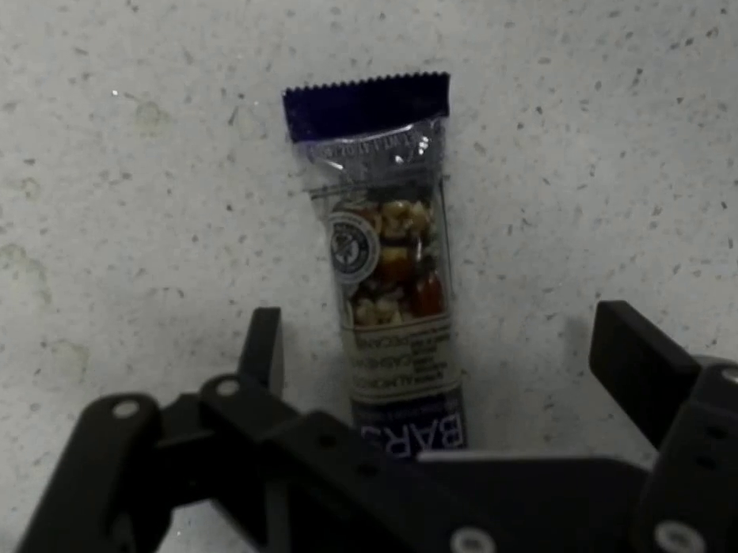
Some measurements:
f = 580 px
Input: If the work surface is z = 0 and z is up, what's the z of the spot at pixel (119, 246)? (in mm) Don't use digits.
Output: zero millimetres
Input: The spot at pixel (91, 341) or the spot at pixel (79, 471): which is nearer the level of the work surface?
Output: the spot at pixel (91, 341)
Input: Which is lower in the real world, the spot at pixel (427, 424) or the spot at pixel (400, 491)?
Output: the spot at pixel (427, 424)
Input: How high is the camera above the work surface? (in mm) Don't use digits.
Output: one hundred seventy-six millimetres
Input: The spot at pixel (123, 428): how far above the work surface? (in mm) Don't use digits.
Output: eighty-two millimetres
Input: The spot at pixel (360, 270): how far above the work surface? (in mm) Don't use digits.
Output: sixteen millimetres
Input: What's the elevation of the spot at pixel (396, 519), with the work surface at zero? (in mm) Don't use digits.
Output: one hundred eleven millimetres
